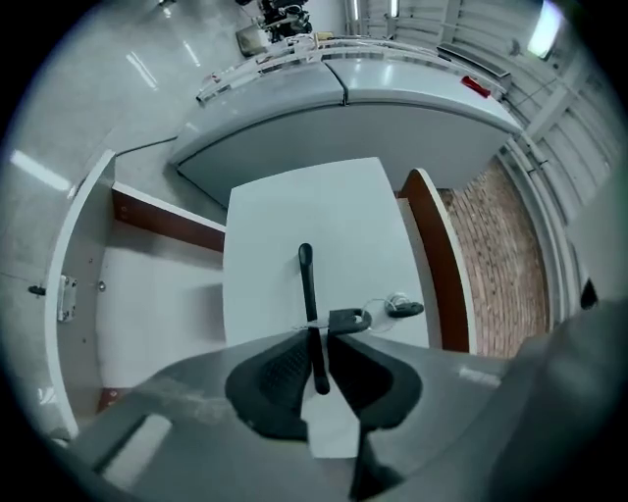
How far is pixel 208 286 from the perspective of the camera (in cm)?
24.9

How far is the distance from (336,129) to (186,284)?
1.920ft

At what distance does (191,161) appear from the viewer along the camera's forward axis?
1.273 ft

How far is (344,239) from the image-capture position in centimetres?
12.6

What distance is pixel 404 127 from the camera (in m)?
0.369

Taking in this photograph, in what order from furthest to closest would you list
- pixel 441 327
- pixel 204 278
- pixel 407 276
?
pixel 204 278, pixel 441 327, pixel 407 276

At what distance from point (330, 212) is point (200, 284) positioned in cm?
29.6

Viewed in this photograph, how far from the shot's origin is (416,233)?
213 mm

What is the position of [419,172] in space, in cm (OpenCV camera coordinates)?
(15.1, -12.3, 17.9)

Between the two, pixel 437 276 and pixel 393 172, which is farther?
pixel 393 172

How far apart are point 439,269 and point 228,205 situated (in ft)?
2.890

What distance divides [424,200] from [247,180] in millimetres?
638

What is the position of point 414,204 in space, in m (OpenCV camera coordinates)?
(0.158, -0.082, 0.211)

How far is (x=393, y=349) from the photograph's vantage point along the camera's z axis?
65mm

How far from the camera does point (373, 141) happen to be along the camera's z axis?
0.437 m

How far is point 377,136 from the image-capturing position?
0.415 meters

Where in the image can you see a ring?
(380,315)

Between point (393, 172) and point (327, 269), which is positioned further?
point (393, 172)
